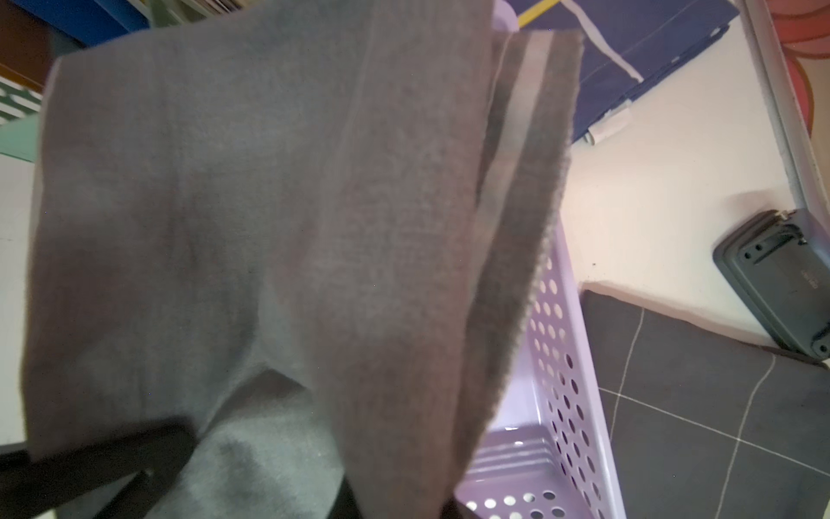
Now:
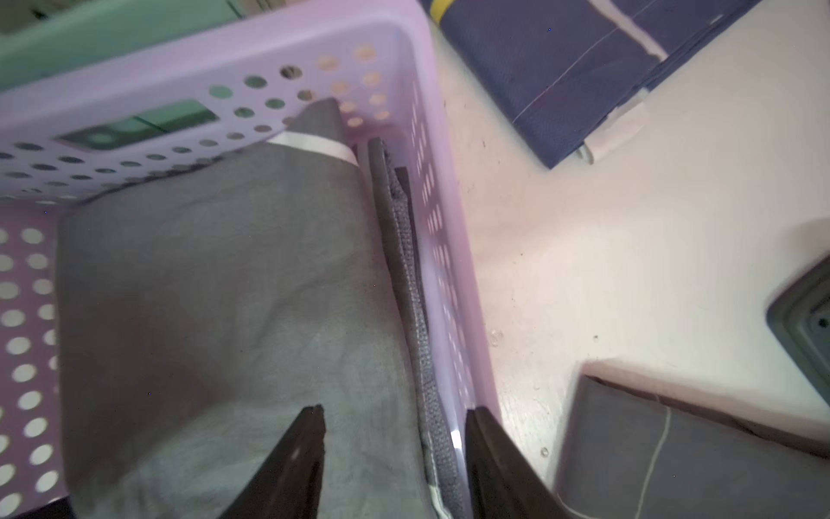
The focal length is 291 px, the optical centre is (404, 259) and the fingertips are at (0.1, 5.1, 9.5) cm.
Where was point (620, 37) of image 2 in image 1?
[613, 66]
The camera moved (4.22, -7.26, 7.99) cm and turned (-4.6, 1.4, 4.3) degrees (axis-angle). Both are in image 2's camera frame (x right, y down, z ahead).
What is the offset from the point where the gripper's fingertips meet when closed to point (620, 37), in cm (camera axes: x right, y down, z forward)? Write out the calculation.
In image 1: (613, 66)
Lens distortion: small
With the camera's turn undone = (613, 66) rotated by (4.6, -1.4, -4.3) degrees = (598, 18)
Parallax in x = 598 - 620 = -22 px
Pixels from centre = 598 - 404 = 194 px
Depth = (focal length * move right - pixels from centre * move ahead) / parallax = (291 * 4.22 - 194 * 7.99) / (-22) = (1228.02 - 1550.06) / (-22) = -322.04 / (-22) = 14.6 cm
Right of the camera: about 10.9 cm
Down from the camera: about -10.4 cm
Offset = (right, down, depth) - fingertips = (10.9, -10.4, 14.6) - (0.1, 5.1, 9.5) = (10.8, -15.5, 5.1) cm
If I closed now, would that point be between the fingertips? no
